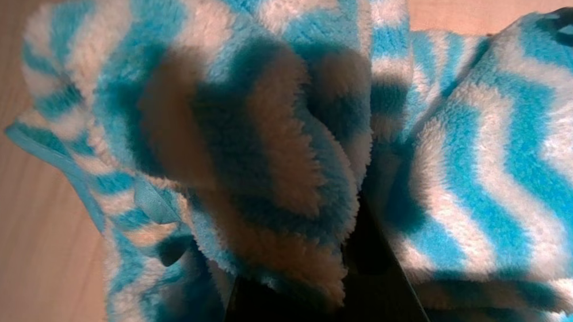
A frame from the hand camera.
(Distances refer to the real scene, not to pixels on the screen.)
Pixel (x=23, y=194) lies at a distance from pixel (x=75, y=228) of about 4 cm.
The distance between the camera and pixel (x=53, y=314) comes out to 20 cm.
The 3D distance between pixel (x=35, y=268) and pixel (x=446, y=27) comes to 24 cm.
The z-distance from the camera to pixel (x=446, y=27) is 17 cm.
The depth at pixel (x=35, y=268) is 20 cm.
